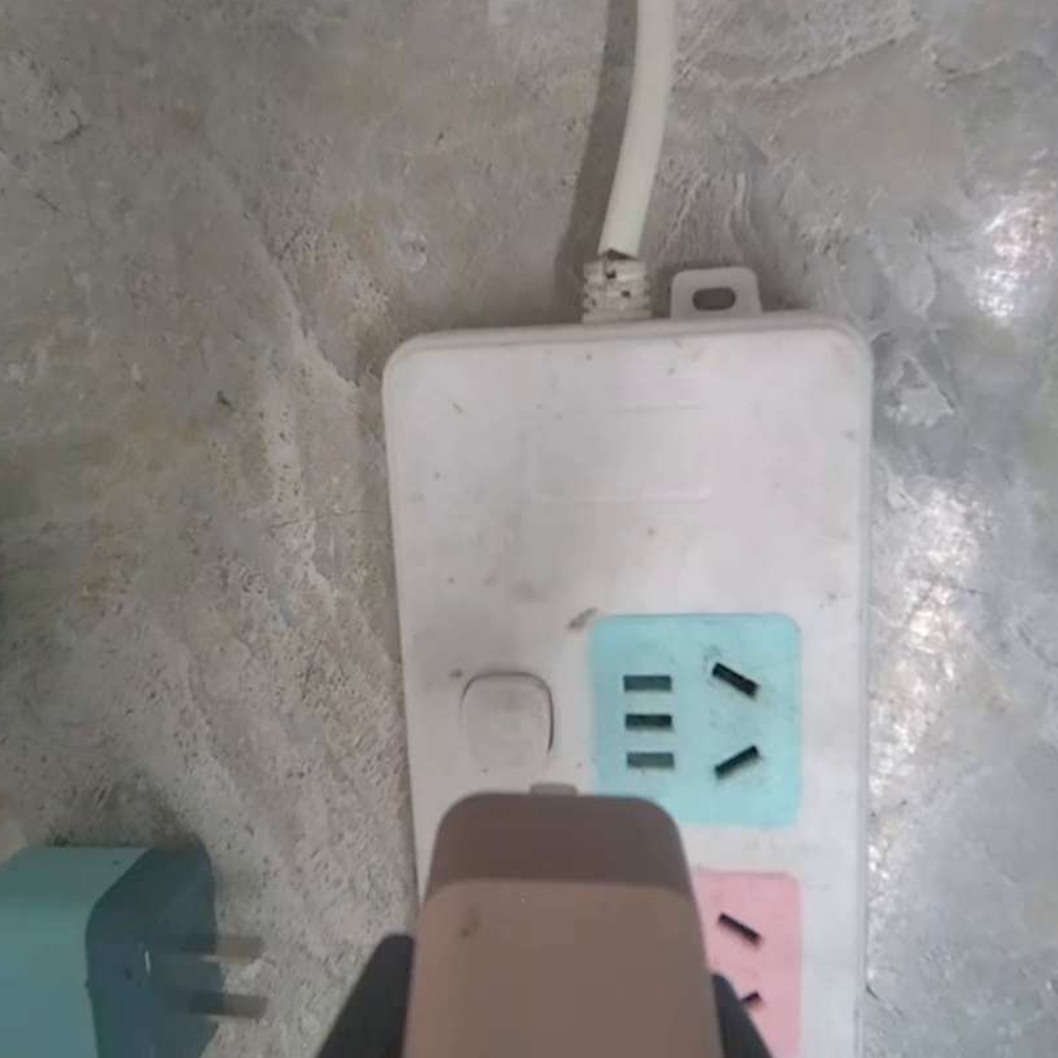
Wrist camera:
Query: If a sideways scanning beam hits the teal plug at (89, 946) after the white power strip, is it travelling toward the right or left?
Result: left
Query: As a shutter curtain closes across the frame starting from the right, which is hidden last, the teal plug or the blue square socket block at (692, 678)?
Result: the teal plug
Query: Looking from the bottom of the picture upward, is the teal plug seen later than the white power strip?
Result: no
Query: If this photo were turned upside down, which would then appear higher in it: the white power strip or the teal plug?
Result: the teal plug
